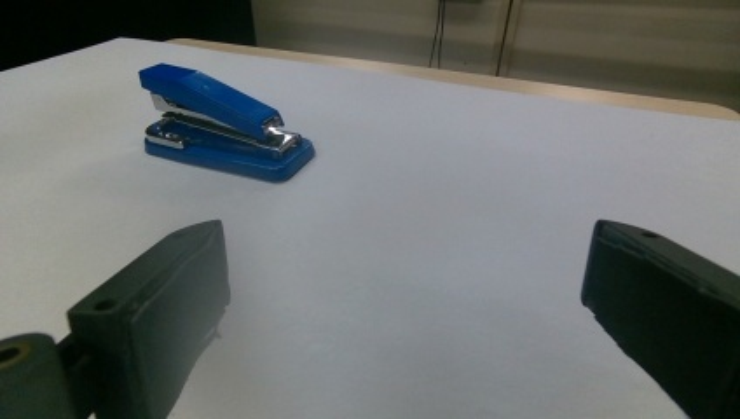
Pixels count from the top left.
Comparing point [557, 367] and point [86, 114], the smaller distance from the camera belongs to point [557, 367].
In the depth comparison of point [599, 295] and point [650, 131], the closer one is point [599, 295].
The image puts point [685, 379] at a depth of 68 millimetres.
Along the camera's viewing axis, point [360, 365] is 157 millimetres out.
A straight line from point [685, 379] to point [650, 131] would be 307 millimetres long.
